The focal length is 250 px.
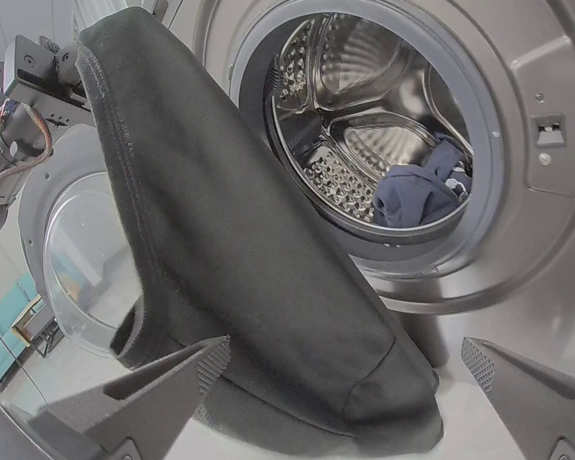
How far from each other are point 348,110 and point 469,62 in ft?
1.40

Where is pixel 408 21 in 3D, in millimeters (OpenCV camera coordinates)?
(70, -133, 114)

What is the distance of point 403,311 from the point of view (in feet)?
1.07

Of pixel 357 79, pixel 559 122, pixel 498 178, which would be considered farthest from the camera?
pixel 357 79

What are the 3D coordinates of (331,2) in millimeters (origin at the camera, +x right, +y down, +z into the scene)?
(24, -165, 137)

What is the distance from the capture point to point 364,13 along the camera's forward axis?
0.422 feet

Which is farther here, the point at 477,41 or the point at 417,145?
the point at 417,145

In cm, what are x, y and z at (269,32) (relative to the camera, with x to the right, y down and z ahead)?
(-2.4, -17.7, 18.9)

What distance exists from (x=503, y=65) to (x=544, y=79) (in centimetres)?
2.7

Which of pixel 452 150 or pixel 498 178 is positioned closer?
pixel 498 178

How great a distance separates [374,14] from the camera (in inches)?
4.92

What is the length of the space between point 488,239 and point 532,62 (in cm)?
14.8

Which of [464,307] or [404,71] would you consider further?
[404,71]

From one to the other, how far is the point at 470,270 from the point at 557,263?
87mm

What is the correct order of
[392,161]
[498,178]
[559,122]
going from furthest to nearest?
1. [392,161]
2. [498,178]
3. [559,122]

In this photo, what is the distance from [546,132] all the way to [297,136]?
17.98 inches

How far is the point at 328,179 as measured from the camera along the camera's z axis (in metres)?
0.57

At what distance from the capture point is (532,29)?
0.07 meters

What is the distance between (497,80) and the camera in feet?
0.33

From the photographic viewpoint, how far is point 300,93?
20.78 inches

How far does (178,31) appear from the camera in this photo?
0.26m

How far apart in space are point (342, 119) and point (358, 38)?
186 millimetres

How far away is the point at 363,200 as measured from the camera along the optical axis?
554 mm
